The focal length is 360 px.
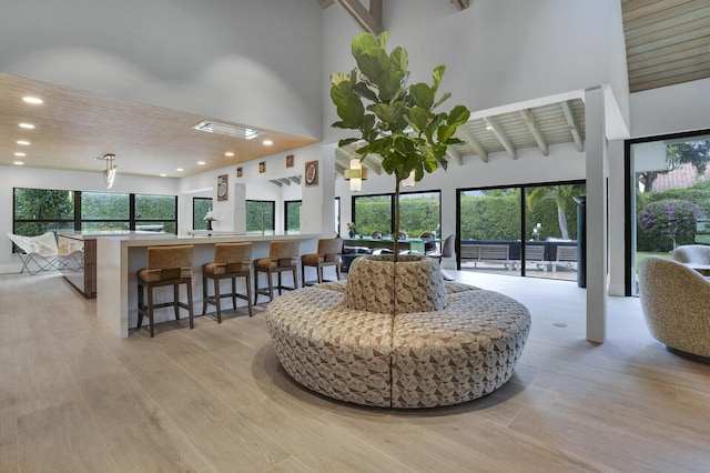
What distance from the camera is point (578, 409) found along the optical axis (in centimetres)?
215

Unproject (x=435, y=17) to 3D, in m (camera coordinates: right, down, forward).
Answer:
(1.05, -2.86, 4.69)

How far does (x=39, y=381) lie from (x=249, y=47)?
4.63m

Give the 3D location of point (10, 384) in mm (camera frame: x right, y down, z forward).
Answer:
(-2373, 1020, 2473)

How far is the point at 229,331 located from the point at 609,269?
5.87 m

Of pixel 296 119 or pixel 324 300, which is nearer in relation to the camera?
pixel 324 300

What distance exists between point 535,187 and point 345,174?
4.45 meters

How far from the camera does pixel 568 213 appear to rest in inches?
296

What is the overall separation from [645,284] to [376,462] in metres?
3.08

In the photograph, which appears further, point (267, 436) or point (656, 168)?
point (656, 168)

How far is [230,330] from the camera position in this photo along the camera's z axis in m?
3.81

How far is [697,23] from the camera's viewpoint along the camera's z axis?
4199 mm

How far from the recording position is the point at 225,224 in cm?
834

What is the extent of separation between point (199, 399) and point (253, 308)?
8.15 feet

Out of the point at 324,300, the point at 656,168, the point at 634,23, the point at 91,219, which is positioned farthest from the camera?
the point at 91,219

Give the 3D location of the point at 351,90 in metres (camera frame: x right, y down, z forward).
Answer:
(-0.03, -1.03, 2.53)

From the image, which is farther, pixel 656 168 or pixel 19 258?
pixel 19 258

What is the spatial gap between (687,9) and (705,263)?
2.98m

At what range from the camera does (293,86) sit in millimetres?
5742

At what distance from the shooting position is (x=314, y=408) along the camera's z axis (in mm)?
2176

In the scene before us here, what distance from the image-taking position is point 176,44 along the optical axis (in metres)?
4.44

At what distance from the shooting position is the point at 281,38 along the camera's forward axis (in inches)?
220

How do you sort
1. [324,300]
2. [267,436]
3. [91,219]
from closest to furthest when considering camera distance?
1. [267,436]
2. [324,300]
3. [91,219]
